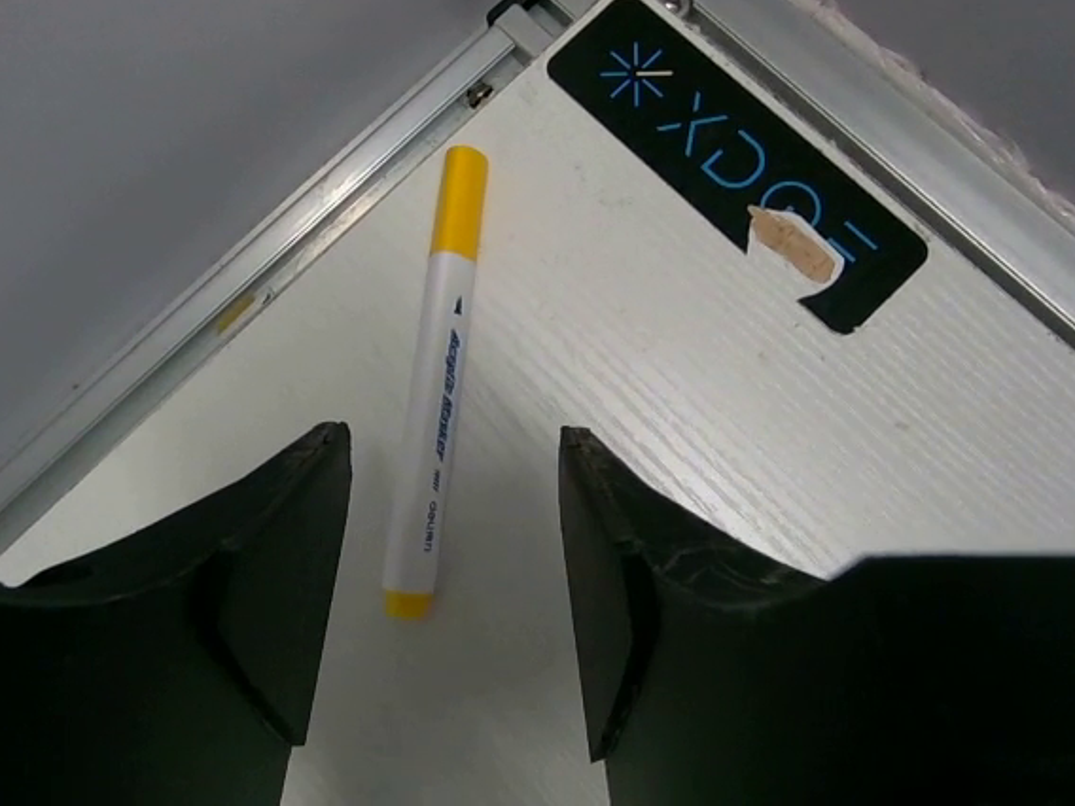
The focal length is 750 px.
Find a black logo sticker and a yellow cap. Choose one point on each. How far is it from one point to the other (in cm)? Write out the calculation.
Black logo sticker: pixel (636, 76), depth ~ 21.0 cm
Yellow cap: pixel (464, 180), depth ~ 20.2 cm
Difference across the image ~ 5.8 cm
Depth difference = 21.0 - 20.2 = 0.8 cm
Straight-line distance = sqrt(difference across the image**2 + depth difference**2) = sqrt(5.8**2 + 0.8**2) = 5.9 cm
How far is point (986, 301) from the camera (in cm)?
18.8
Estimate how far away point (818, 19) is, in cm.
23.1
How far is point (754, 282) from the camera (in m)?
0.195
